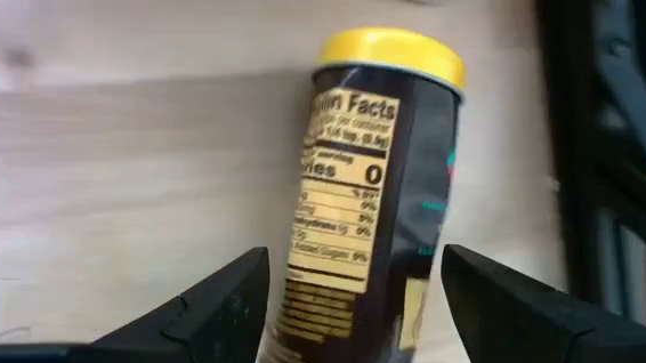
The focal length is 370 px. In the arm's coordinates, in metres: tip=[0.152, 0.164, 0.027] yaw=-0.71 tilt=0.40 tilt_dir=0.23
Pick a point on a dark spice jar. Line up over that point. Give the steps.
Dark spice jar: at (365, 217)
Spot straight below the gripper: (364, 267)
Error right in the picture ≈ -0.004 m
Error up in the picture ≈ 0.015 m
Picture right, in the arm's axes = (cos(yaw), sin(yaw)) = (cos(-0.71), sin(-0.71)) = (0.758, -0.652)
Picture up, in the arm's axes = (-sin(yaw), cos(yaw)) = (0.652, 0.758)
Move = error right × picture right + error up × picture up = -0.004 × (0.758, -0.652) + 0.015 × (0.652, 0.758) = (0.007, 0.014) m
New position = tip + move = (0.152, 0.164) + (0.007, 0.014) = (0.159, 0.178) m
Length of the move = √(0.007² + 0.014²) = 0.016 m
Lined up already (within 0.02 m)? 0.016 < 0.02, so yes
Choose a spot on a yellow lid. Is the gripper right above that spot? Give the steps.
Yellow lid: at (390, 53)
Spot straight below the gripper: (364, 267)
Error right in the picture ≈ 0.004 m
Error up in the picture ≈ 0.059 m
Picture right, in the arm's axes = (cos(yaw), sin(yaw)) = (cos(-0.71), sin(-0.71)) = (0.758, -0.652)
Picture up, in the arm's axes = (-sin(yaw), cos(yaw)) = (0.652, 0.758)
Move = error right × picture right + error up × picture up = 0.004 × (0.758, -0.652) + 0.059 × (0.652, 0.758) = (0.042, 0.042) m
New position = tip + move = (0.152, 0.164) + (0.042, 0.042) = (0.194, 0.206) m
Length of the move = √(0.042² + 0.042²) = 0.059 m
Lined up (within 0.02 m)? 0.059 ≥ 0.02, so no
